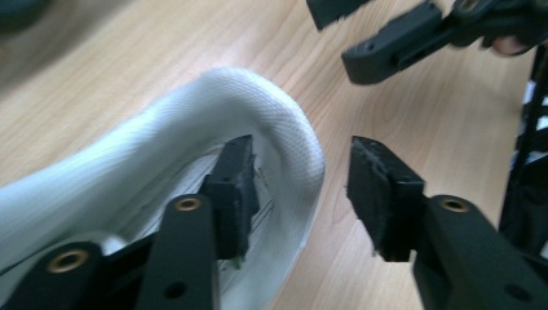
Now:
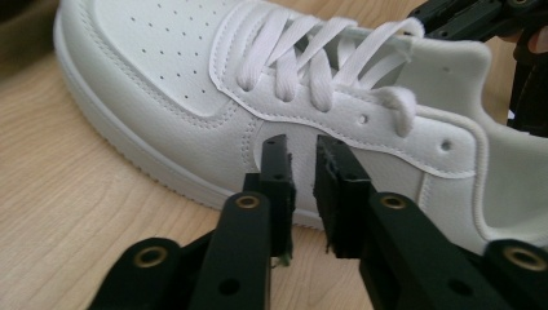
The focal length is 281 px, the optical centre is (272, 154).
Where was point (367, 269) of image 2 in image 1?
on the gripper
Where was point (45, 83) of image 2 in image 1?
out of view
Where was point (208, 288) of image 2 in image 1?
on the gripper
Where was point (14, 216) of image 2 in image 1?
out of view
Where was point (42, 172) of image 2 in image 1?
out of view
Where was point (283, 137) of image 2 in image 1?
on the gripper
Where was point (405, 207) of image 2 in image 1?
on the gripper
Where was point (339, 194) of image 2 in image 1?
on the gripper
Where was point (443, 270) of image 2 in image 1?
on the gripper
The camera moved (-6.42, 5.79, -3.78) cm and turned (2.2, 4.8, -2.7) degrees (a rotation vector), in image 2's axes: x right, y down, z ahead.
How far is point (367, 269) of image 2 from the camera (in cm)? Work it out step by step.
In image 1: it moves with the camera, so can't triangulate
Estimated depth ≈ 7.5 cm
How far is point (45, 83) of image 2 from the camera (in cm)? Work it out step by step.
In image 1: out of view, so can't triangulate
Estimated depth ≈ 14.6 cm
